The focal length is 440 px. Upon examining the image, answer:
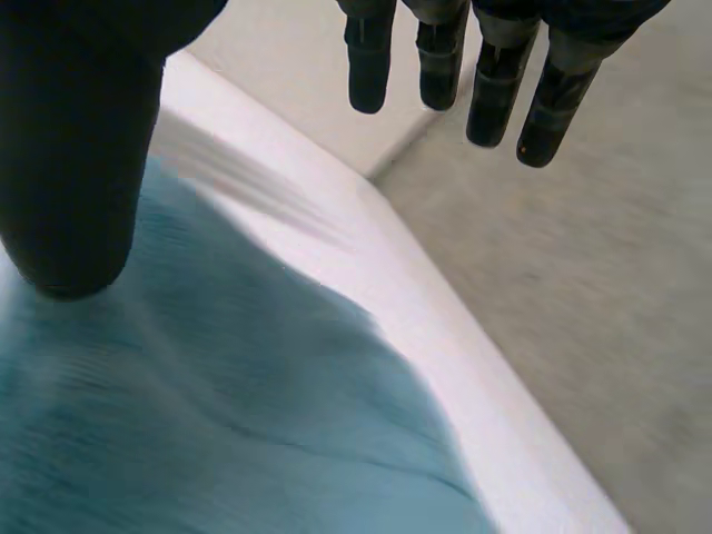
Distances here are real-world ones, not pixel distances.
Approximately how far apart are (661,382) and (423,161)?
0.495 m

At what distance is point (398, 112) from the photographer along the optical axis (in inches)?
30.09

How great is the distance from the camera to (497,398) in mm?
447

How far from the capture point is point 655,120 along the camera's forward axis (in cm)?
56.6

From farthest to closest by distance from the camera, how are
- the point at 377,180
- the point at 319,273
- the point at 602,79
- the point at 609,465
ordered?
the point at 377,180, the point at 602,79, the point at 609,465, the point at 319,273

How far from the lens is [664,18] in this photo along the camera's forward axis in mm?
598

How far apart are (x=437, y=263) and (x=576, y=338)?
0.237 metres

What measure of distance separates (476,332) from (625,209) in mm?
246

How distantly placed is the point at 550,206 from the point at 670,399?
0.282m

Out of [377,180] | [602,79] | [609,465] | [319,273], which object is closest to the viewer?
[319,273]

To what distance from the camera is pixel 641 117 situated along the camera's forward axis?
578mm

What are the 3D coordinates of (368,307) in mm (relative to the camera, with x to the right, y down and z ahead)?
(14, 37, 370)

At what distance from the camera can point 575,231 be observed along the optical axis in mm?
588

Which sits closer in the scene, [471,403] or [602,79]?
[471,403]

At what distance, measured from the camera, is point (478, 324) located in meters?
0.630

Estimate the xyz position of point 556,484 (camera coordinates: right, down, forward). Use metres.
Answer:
(0.183, 0.198, 0.388)

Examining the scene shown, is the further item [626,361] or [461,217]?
[461,217]

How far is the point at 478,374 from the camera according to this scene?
1.508 ft

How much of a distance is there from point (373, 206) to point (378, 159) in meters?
0.162

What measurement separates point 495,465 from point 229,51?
0.574 metres

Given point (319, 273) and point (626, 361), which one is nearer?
point (319, 273)

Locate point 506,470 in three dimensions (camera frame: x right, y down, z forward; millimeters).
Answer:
(118, 157, 331)

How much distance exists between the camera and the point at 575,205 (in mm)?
599
